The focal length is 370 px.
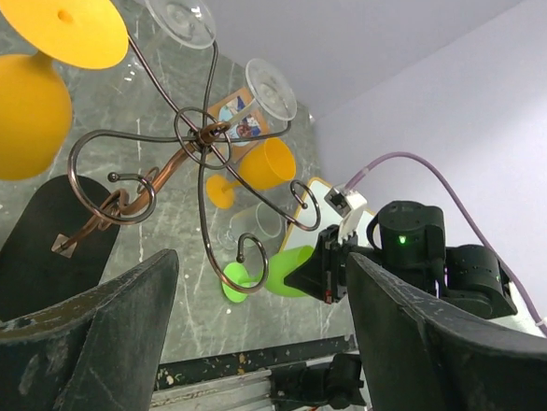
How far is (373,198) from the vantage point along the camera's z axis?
102.9cm

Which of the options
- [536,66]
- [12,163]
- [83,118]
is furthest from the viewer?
[536,66]

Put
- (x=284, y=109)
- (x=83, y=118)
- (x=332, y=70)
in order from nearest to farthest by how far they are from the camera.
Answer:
(x=284, y=109)
(x=83, y=118)
(x=332, y=70)

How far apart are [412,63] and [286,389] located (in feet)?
2.933

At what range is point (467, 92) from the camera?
91.7 cm

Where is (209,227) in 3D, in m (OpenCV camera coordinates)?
(-0.122, 0.042, 0.694)

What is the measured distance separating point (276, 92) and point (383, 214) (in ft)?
0.605

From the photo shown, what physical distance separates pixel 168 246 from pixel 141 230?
2.10 inches

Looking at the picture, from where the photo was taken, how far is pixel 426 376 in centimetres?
8.5

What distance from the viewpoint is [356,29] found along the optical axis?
0.895m

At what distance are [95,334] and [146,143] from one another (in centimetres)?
61.2

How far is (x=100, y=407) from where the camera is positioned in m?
0.083

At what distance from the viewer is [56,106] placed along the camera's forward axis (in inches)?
10.55

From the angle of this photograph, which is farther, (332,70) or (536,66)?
(332,70)

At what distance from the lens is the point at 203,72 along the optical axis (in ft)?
2.763

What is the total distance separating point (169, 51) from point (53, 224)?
47.4cm

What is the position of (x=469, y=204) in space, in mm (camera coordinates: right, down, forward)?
(460, -3, 865)

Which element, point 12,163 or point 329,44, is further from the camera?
point 329,44

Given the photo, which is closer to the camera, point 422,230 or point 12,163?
point 12,163

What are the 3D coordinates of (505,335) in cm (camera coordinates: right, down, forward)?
(4.6, 2.6, 7.3)

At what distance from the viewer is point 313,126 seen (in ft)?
4.022

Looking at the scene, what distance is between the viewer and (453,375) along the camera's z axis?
74 mm

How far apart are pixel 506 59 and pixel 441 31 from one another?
0.549 ft
